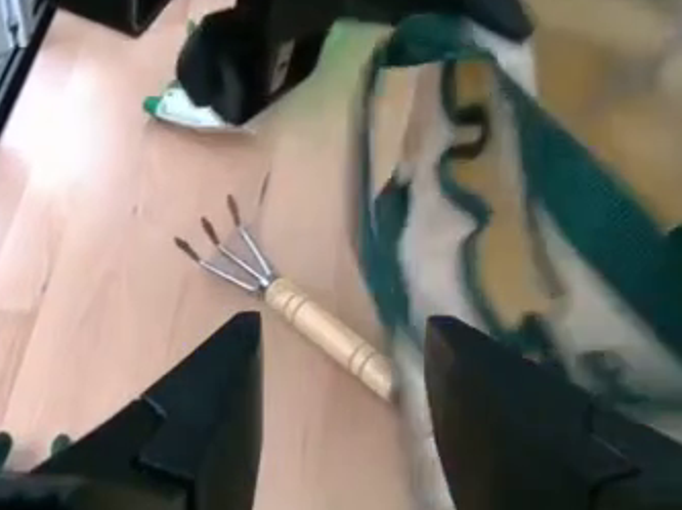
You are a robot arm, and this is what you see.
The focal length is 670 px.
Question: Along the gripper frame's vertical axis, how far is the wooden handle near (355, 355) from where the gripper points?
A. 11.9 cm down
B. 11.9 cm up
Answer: A

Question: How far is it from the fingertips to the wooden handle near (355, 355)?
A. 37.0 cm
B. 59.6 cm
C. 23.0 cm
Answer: C

